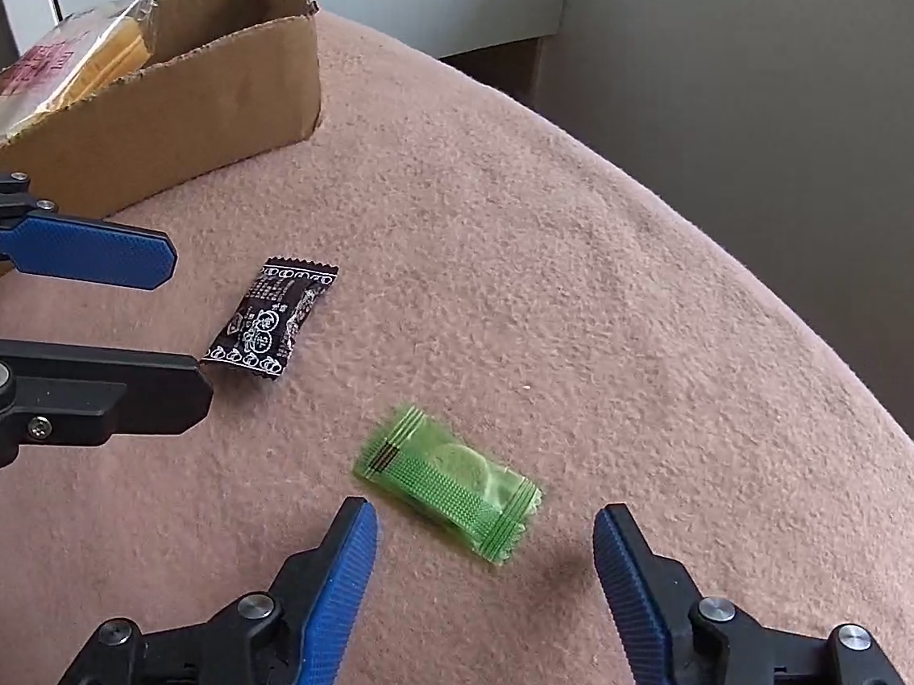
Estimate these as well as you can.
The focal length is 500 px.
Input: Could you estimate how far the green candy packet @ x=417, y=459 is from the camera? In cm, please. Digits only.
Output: 13.1
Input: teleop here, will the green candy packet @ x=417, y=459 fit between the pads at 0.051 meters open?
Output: Yes.
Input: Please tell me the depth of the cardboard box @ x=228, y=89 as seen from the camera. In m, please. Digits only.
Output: 0.155
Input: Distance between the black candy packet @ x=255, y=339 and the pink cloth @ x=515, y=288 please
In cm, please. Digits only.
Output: 8.6
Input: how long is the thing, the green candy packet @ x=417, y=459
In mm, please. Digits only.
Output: 49
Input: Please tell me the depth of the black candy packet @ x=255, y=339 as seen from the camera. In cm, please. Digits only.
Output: 13.7
